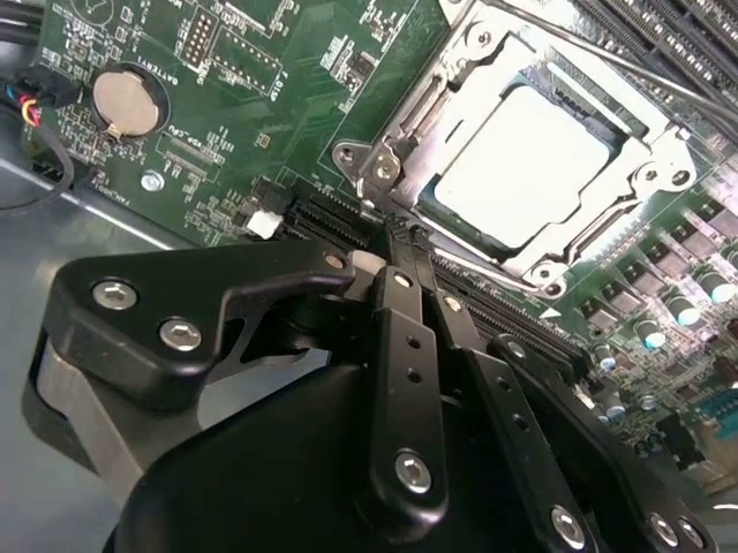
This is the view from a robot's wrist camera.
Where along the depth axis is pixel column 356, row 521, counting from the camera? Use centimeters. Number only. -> 6.0
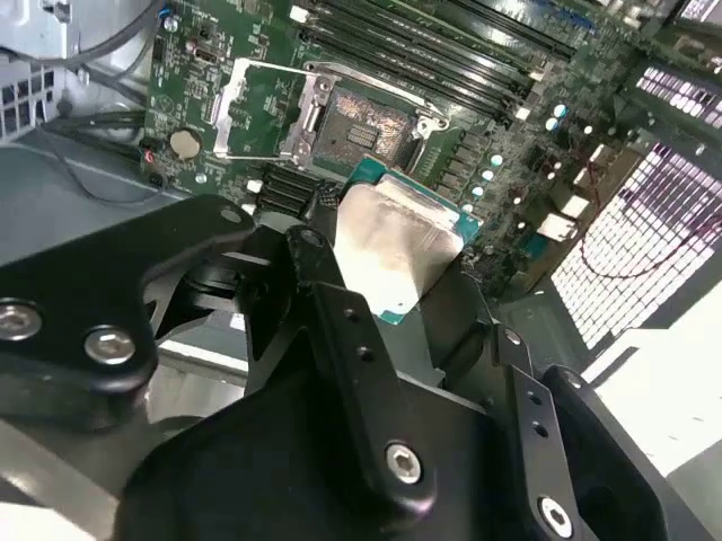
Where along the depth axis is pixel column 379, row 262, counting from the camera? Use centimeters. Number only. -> 14.5
